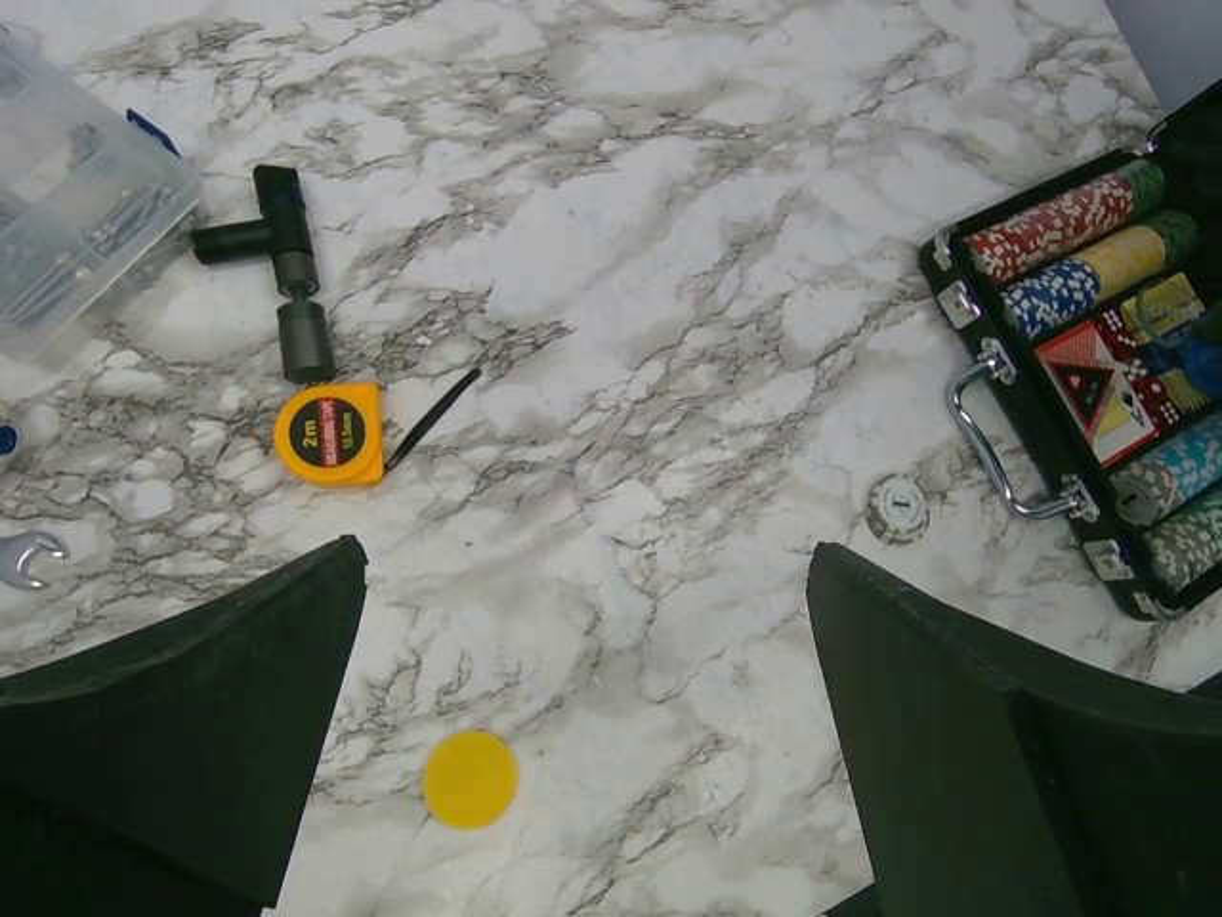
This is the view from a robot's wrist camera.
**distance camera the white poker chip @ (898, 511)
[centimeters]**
48.2 centimeters

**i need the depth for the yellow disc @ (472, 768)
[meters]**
0.404 meters

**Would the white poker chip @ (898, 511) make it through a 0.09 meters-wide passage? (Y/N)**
Y

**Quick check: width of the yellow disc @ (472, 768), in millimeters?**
49 millimeters

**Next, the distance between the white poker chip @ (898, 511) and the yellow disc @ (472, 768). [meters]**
0.303 meters

